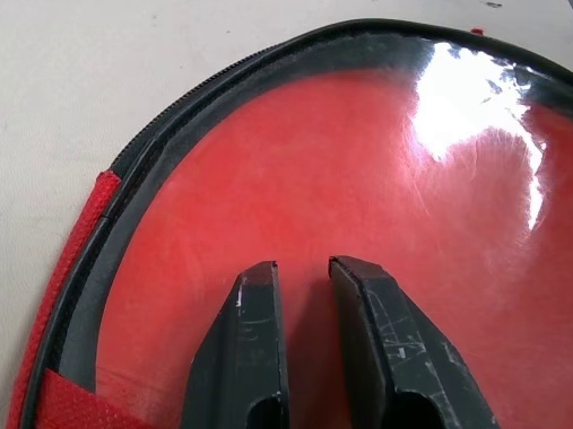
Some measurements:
Question: I need to know which is nearer the camera, point (176, 303) or the paddle seen at (352, 234).
Answer: point (176, 303)

Question: How much deeper does point (563, 362) sit in the image than point (280, 361)?
Answer: 4.5 cm

Question: Does point (498, 250) appear closer to the camera than point (560, 54) in this picture? Reply YES or NO.
Answer: YES

Question: In the actual world, point (563, 362) is how far from point (280, 361)?
Answer: 8.3 cm

Question: How far off is point (436, 344) from whoever took this picture?
Answer: 6.9 cm

